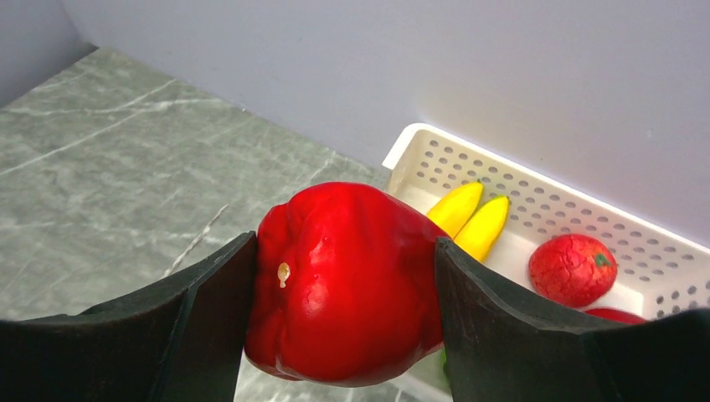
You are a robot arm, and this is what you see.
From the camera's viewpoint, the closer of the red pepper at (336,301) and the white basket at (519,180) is the red pepper.
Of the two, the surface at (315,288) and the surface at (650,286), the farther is the surface at (650,286).
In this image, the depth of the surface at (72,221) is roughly 0.334 meters.
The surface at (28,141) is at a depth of 0.375 meters.
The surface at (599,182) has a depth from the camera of 0.304 meters.
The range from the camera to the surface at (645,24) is 0.212 meters.
